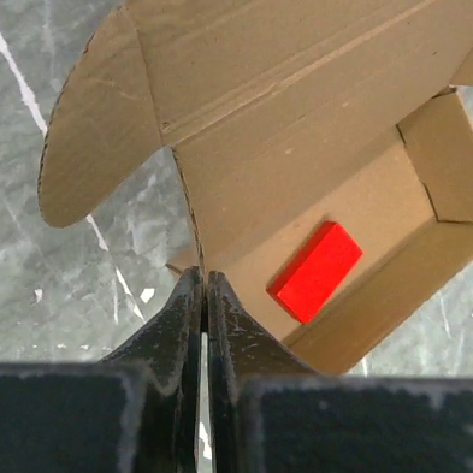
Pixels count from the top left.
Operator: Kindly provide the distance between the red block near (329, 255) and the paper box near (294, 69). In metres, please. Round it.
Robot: 0.16 m
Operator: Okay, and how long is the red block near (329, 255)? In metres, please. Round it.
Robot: 0.06 m
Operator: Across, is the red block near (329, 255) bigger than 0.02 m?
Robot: yes
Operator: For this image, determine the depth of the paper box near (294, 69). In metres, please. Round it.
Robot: 0.14 m
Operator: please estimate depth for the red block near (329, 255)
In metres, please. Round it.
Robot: 0.28 m
